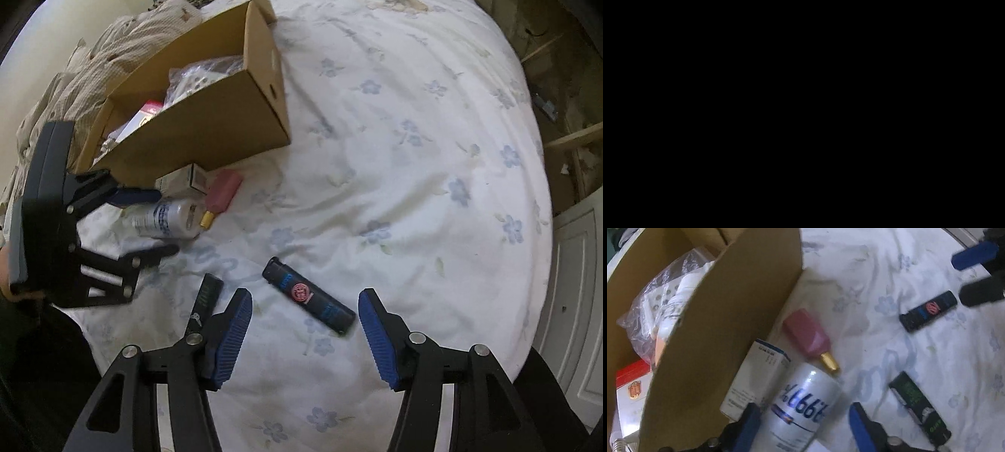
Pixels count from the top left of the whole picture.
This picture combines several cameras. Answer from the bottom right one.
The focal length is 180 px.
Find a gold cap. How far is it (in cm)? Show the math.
Location: (830, 363)
Opposite edges: (823, 353), (836, 371)
Size in pixels = √((836 − 823)² + (371 − 353)²) = 22 px
Real size ≈ 1.7 cm
Distance from the camera = focal length × real size ÷ size in pixels = 180 × 1.7 ÷ 22 = 13.9 cm
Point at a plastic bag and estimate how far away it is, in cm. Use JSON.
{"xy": [658, 299], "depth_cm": 12.6}
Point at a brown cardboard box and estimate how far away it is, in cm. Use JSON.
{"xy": [734, 305], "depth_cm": 10.5}
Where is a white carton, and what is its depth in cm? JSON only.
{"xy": [757, 378], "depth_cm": 11.8}
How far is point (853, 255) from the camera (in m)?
0.161
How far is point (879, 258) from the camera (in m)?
0.156
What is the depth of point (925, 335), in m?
0.129
